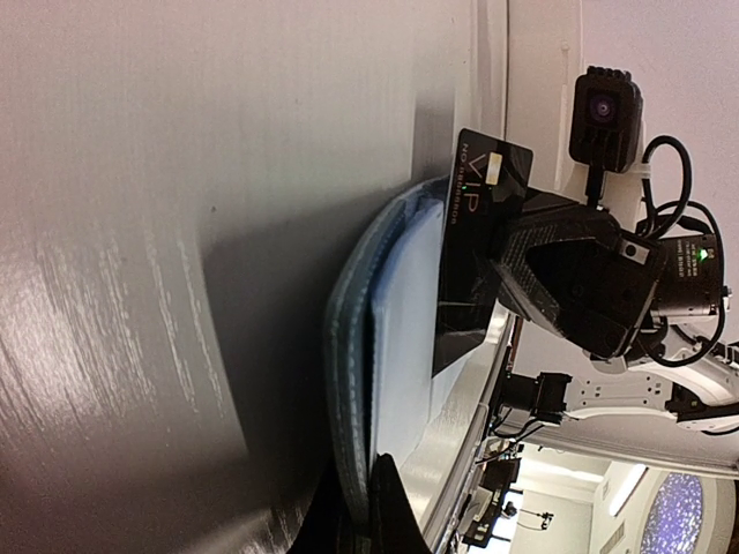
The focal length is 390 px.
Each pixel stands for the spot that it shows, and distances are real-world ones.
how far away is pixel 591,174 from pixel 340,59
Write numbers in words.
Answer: Eighteen centimetres.
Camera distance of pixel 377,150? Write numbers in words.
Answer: Nine centimetres.
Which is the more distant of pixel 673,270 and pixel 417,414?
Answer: Pixel 673,270.
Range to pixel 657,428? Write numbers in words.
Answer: Seventy-one centimetres.
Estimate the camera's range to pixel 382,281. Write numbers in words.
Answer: Seven centimetres.
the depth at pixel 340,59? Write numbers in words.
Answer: Seven centimetres.
